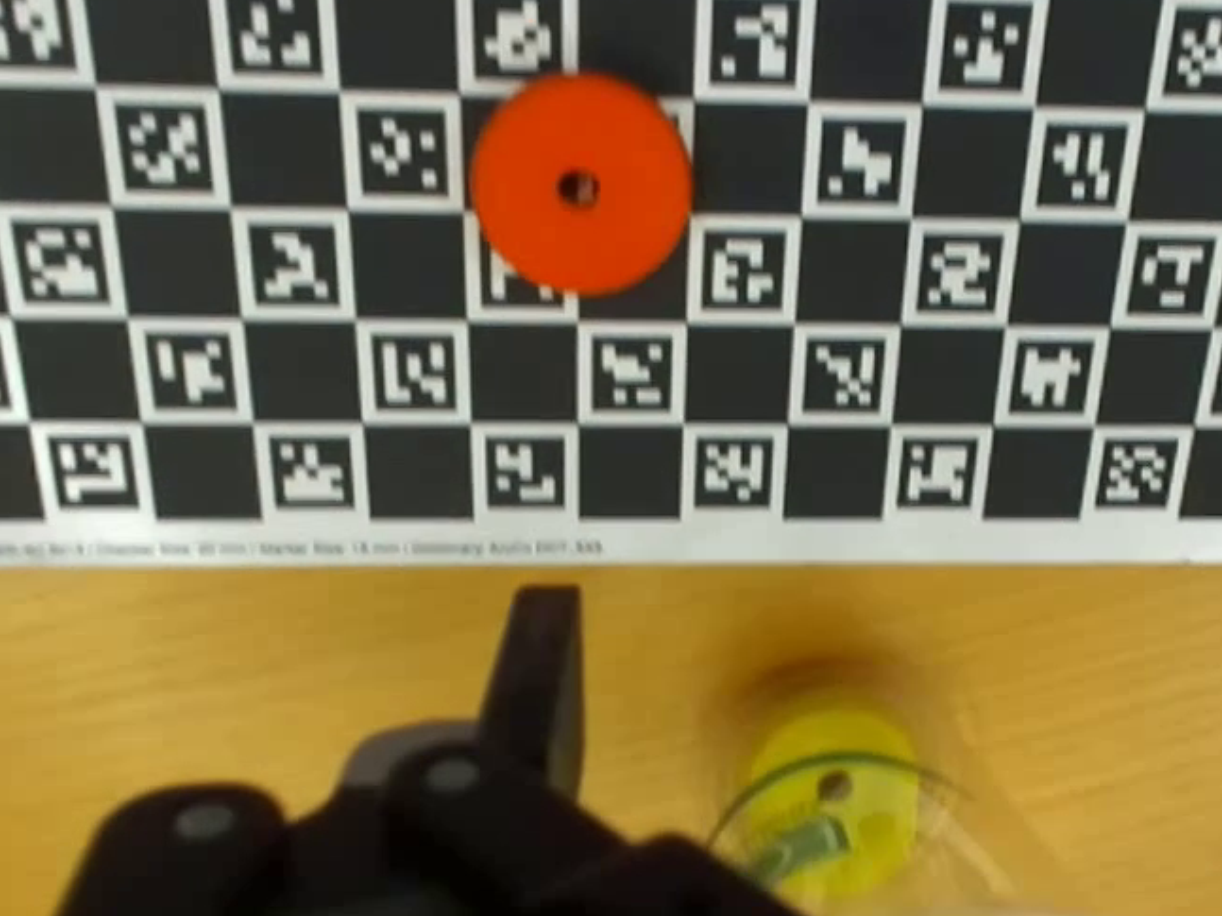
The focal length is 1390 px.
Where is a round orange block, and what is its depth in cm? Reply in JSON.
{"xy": [578, 157], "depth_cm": 23.0}
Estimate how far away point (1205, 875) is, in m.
0.319
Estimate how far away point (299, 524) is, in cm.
26.5
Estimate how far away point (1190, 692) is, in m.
0.301
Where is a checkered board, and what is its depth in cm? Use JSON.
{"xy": [1073, 25], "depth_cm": 23.7}
